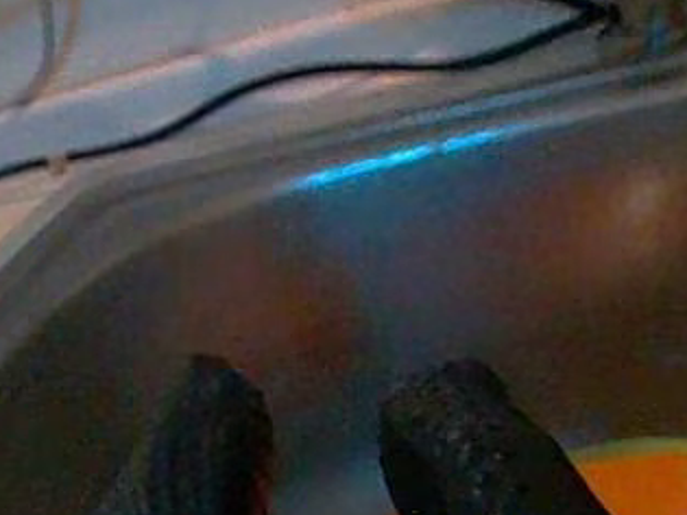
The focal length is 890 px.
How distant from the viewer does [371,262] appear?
366mm

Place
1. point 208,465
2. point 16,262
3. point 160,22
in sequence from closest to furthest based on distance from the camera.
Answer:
1. point 208,465
2. point 16,262
3. point 160,22

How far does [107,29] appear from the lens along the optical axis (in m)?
0.45

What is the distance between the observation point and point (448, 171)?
35.4cm

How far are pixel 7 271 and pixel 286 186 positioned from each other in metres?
0.12

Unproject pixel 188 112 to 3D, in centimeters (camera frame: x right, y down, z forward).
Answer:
(-8.1, -7.4, 45.4)

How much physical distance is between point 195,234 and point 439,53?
0.477 ft

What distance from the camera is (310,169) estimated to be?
36.6cm

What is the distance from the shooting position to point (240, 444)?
85mm

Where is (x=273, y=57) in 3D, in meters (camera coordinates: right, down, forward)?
(-0.036, -0.098, 0.440)

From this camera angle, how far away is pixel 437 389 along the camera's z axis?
9.2 centimetres

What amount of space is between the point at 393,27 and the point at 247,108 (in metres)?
0.08

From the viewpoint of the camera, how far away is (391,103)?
1.294 ft

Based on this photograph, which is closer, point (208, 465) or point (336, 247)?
point (208, 465)

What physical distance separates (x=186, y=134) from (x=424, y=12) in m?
0.13

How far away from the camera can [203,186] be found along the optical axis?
0.38 m

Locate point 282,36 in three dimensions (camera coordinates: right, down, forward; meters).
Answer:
(-0.031, -0.107, 0.436)

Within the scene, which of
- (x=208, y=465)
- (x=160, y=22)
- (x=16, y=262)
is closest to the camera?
(x=208, y=465)

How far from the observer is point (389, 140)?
36.4 cm

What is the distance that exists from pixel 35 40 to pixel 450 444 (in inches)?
17.04

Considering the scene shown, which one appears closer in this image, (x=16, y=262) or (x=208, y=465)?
(x=208, y=465)

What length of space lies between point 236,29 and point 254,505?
388mm
